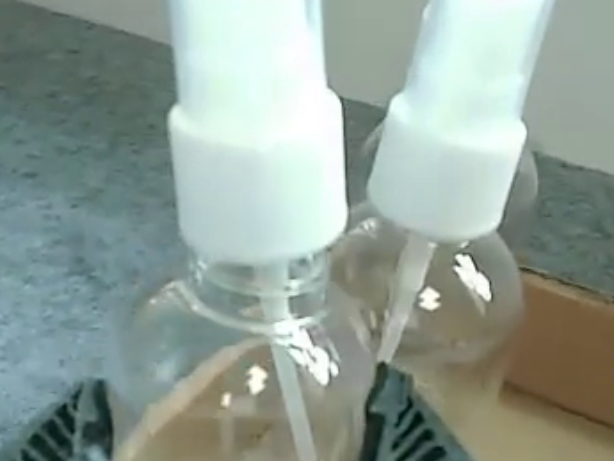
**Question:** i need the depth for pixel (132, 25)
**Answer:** About 0.49 metres

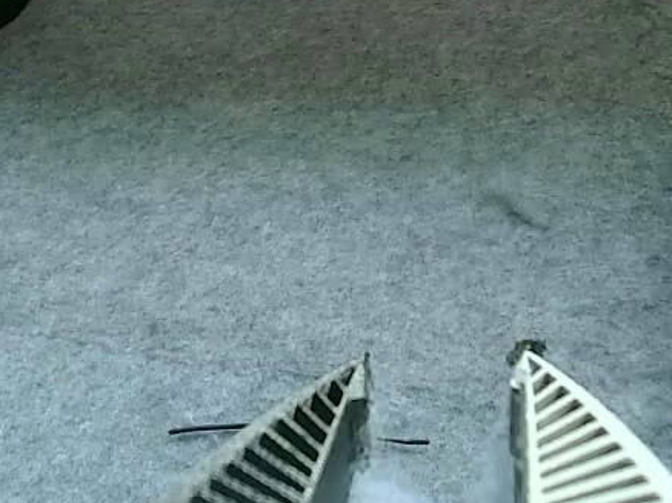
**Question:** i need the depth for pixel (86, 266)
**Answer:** About 0.38 metres

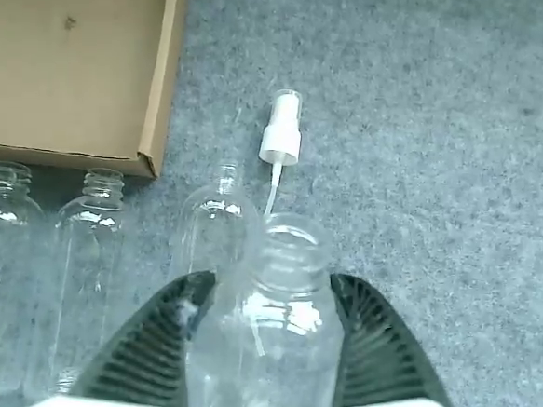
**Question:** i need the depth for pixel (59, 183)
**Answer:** About 0.24 metres

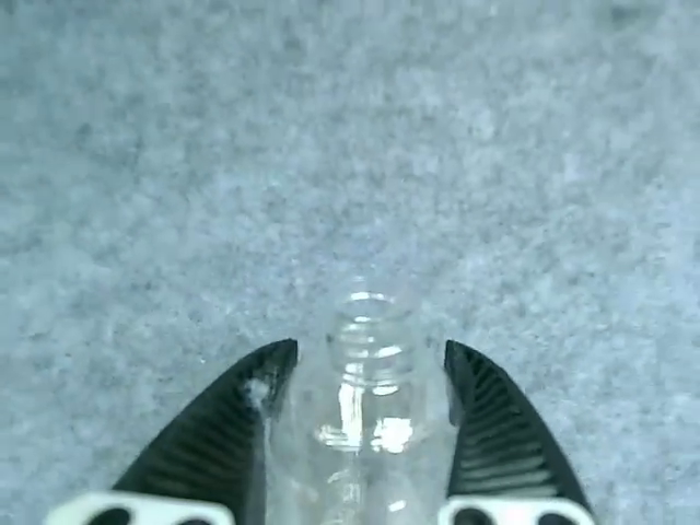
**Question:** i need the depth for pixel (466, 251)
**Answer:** About 0.14 metres

